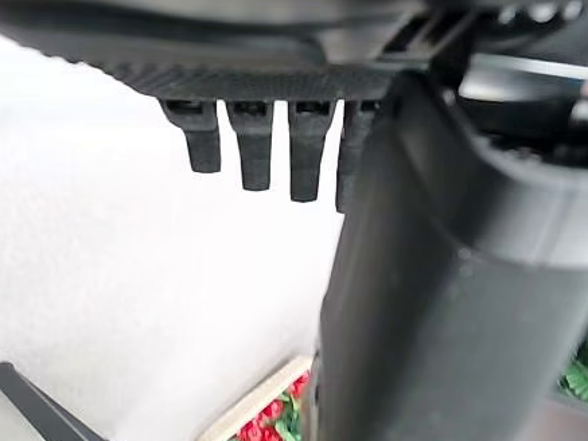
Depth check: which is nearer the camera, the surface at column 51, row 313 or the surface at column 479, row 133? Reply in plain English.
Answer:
The surface at column 479, row 133, it seems.
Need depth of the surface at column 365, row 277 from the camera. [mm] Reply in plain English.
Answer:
That's 78 millimeters.
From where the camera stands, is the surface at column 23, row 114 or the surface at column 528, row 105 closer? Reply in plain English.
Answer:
Going with the surface at column 528, row 105.
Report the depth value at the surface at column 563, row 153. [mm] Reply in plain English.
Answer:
66 millimeters or so.
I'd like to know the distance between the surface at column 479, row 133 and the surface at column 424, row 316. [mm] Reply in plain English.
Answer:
It's about 30 millimeters.
